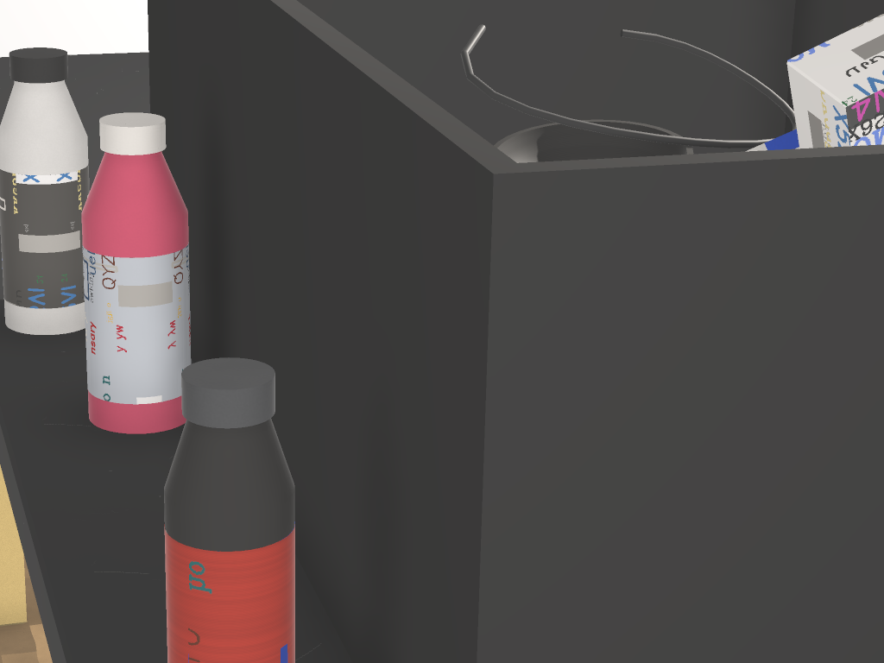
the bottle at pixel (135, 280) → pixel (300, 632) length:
22.7 centimetres
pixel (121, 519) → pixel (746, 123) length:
53.1 centimetres
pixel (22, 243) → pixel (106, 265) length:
15.6 centimetres
